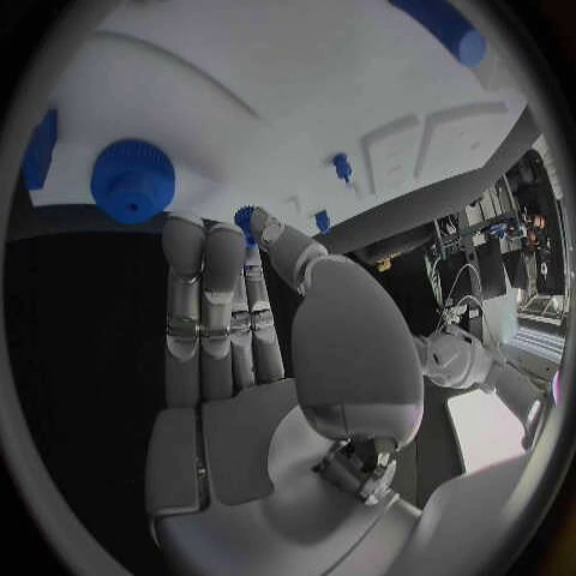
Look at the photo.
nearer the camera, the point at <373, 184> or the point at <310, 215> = point at <373, 184>
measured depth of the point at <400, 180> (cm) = 15.9
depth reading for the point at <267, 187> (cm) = 14.7
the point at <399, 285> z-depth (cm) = 249.1
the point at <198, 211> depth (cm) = 14.9
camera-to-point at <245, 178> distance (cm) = 12.6
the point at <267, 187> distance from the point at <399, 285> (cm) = 315.5
